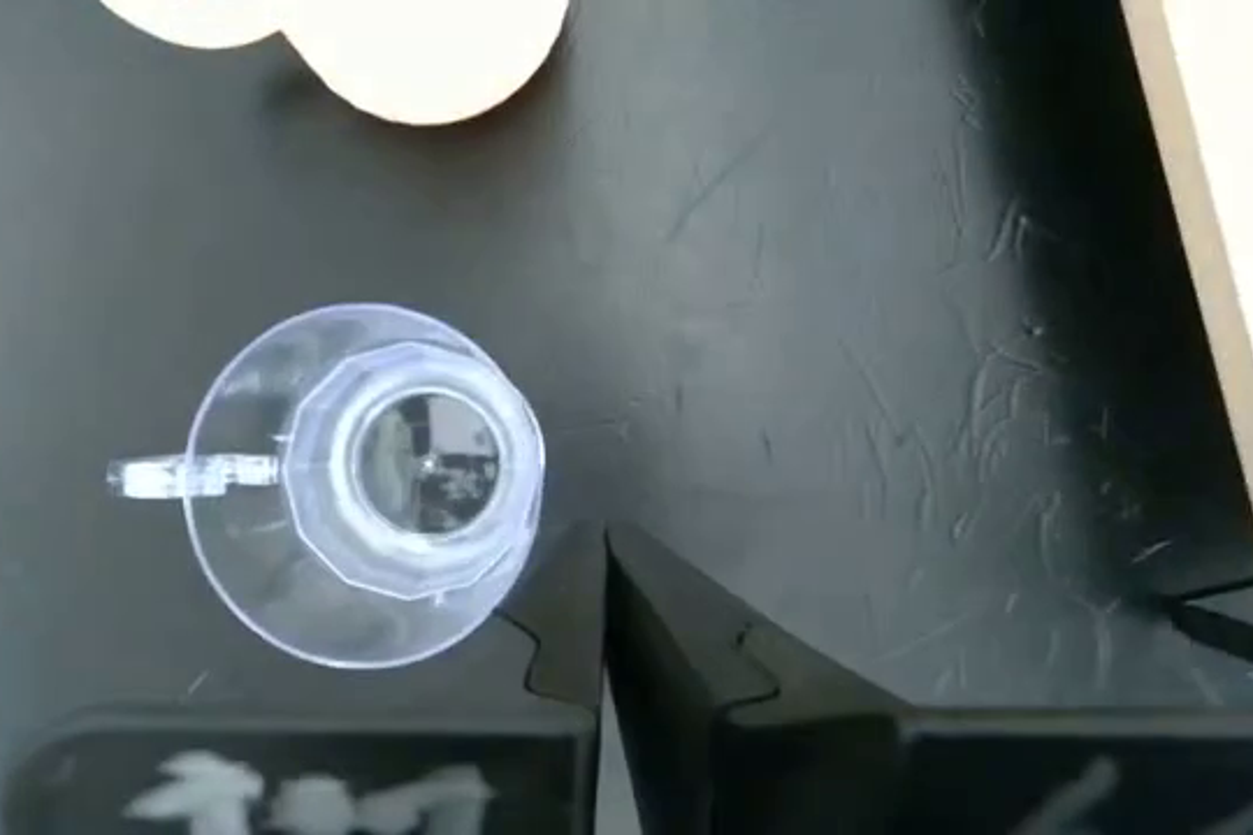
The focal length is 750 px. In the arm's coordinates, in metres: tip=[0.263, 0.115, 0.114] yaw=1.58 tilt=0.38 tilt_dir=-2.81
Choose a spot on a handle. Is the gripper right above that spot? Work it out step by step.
Handle: at (128, 476)
Spot straight below the gripper: (611, 487)
Gap right in the image ≈ -0.153 m
Gap up in the image ≈ 0.001 m
Image right, in the arm's axes = (cos(yaw), sin(yaw)) = (cos(1.58), sin(1.58)) = (-0.009, 1.000)
Image up, in the arm's axes = (-sin(yaw), cos(yaw)) = (-1.000, -0.009)
Move = gap right × image right + gap up × image up = -0.153 × (-0.009, 1.000) + 0.001 × (-1.000, -0.009) = (0.000, -0.153) m
Target = tip + move = (0.263, 0.115) + (0.000, -0.153) = (0.263, -0.038) m
Distance to move = √(0.000² + (-0.153)²) = 0.153 m
Lined up (within 0.02 m)? 0.153 ≥ 0.02, so no
